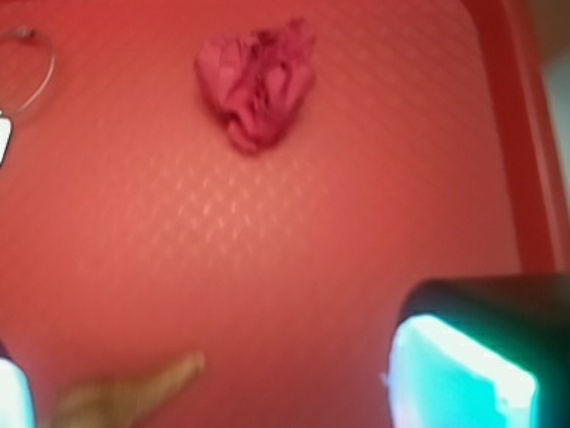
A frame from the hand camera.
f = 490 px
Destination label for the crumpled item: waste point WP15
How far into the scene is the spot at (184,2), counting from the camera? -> Approximately 22.4 cm.
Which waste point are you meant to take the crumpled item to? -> Waste point WP15
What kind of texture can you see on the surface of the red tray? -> It has a raised, woven-looking pattern of small bumps.
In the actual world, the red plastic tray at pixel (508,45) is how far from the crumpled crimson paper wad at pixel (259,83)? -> 11.8 cm
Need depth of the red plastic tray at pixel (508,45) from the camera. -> It's about 22.5 cm away.
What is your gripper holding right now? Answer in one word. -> Nothing
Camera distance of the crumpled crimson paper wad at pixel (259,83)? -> It's roughly 18.9 cm from the lens.
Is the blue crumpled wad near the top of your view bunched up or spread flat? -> Bunched up, but it's pinkish-red, not blue.
